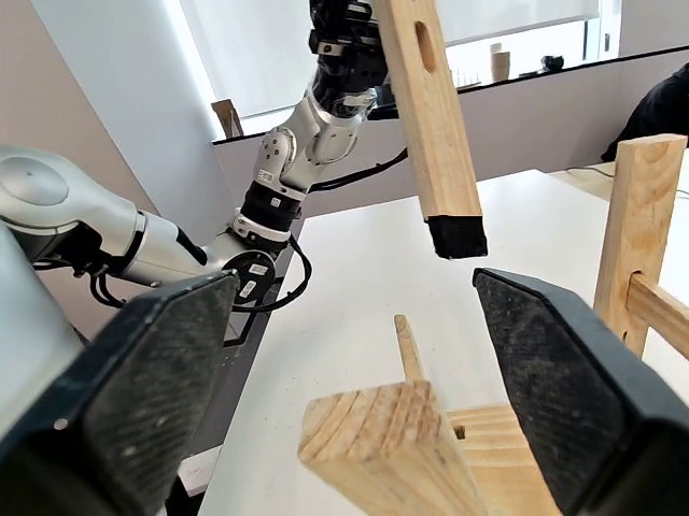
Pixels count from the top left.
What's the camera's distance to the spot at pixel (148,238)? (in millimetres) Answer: 302
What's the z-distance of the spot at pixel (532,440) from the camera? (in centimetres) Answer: 7.4
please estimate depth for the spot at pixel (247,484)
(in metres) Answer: 0.313
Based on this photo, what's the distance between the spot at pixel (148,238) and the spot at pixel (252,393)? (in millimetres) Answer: 224
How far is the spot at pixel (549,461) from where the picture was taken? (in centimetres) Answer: 6.7
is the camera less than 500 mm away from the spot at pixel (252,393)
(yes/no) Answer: Yes.
